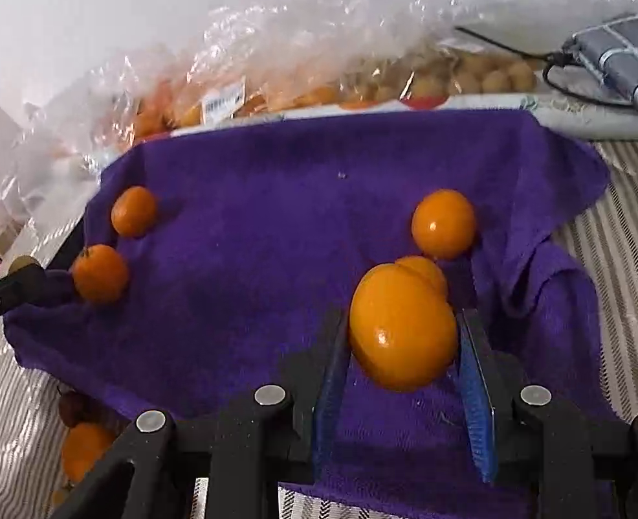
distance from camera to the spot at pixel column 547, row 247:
13.4 centimeters
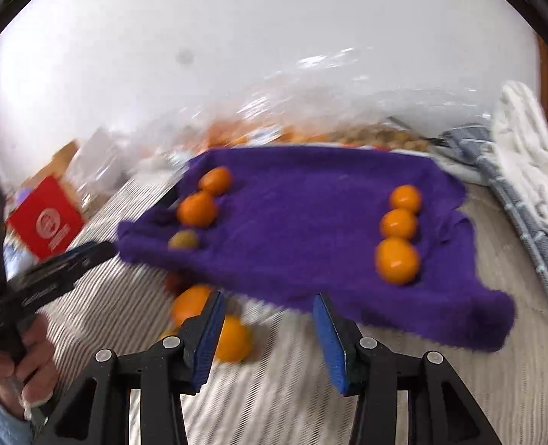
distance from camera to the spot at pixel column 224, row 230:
24.5 centimeters
